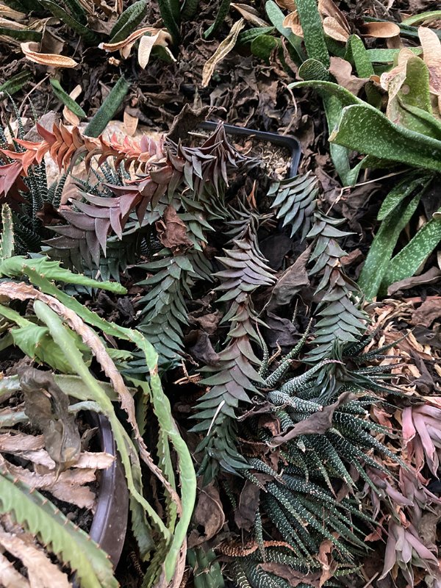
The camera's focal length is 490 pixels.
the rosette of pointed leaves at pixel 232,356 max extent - 20.5 centimetres
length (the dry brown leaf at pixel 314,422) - 6.2 centimetres
